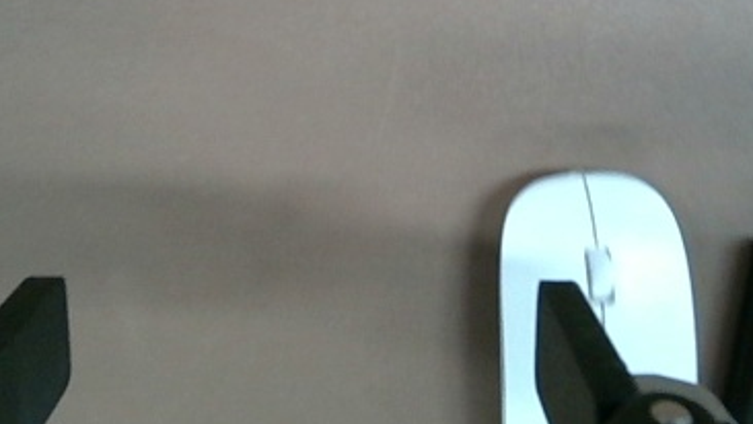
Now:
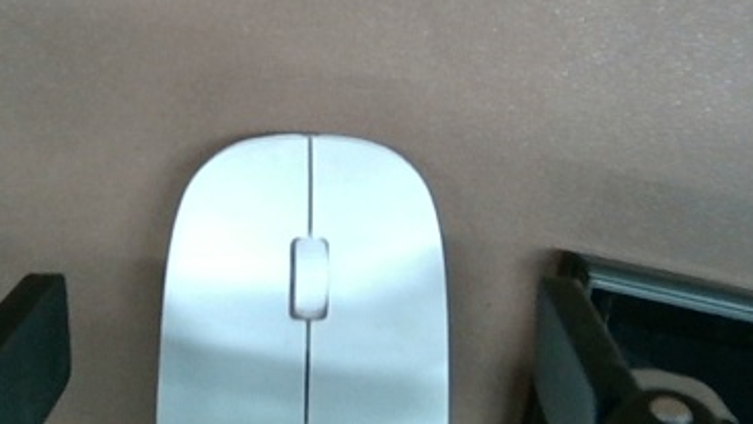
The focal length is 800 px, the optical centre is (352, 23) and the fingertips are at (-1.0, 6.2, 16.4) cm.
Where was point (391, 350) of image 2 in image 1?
[656, 326]
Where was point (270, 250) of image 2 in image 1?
[571, 257]
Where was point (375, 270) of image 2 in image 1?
[641, 267]
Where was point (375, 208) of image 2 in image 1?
[636, 223]
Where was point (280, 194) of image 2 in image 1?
[573, 218]
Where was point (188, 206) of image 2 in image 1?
[510, 229]
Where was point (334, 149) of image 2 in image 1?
[602, 182]
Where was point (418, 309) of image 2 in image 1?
[671, 293]
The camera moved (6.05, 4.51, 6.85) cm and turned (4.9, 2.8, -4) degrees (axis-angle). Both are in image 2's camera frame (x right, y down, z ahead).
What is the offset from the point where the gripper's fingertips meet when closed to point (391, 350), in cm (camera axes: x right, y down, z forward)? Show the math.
In image 1: (656, 326)
Lens distortion: small
Corrected for the turn = (656, 326) rotated by (-4.9, -2.8, 4) degrees = (598, 421)
Disparity in x = 598 − 391 = 207 px
Pixels from centre = 598 − 352 = 246 px
Depth = (focal length × move right − pixels from centre × move ahead) / disparity = (800 × 6.05 − 246 × 6.85) / 207 = (4840 − 1685.1) / 207 = 3154.9 / 207 = 15.2 cm
Right of the camera = (x − centre x) × depth / focal length = (391 − 352) × 15.2 / 800 = 0.7 cm
Down from the camera = (y − centre y) × depth / focal length = (350 − 23) × 15.2 / 800 = 6.2 cm
From the fingertips = (right, down, depth) − fingertips = (0.7, 6.2, 15.2) − (-1.0, 6.2, 16.4) = (1.7, 0.0, -1.2) cm
Between the fingers? yes
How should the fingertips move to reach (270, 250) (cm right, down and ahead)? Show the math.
In image 1: (571, 257)
Lens distortion: small
Corrected for the turn = (571, 257) rotated by (-4.9, -2.8, 4) degrees = (516, 344)
Disparity in x = 516 − 270 = 246 px
Pixels from centre = 516 − 352 = 164 px
Depth = (focal length × move right − pixels from centre × move ahead) / disparity = (800 × 6.05 − 164 × 6.85) / 246 = (4840 − 1123.4) / 246 = 3716.6 / 246 = 15.1 cm
Right of the camera = (x − centre x) × depth / focal length = (270 − 352) × 15.1 / 800 = -1.5 cm
Down from the camera = (y − centre y) × depth / focal length = (250 − 23) × 15.1 / 800 = 4.3 cm
From the fingertips = (right, down, depth) − fingertips = (-1.5, 4.3, 15.1) − (-1.0, 6.2, 16.4) = (-0.5, -1.9, -1.3) cm
Between the fingers? no
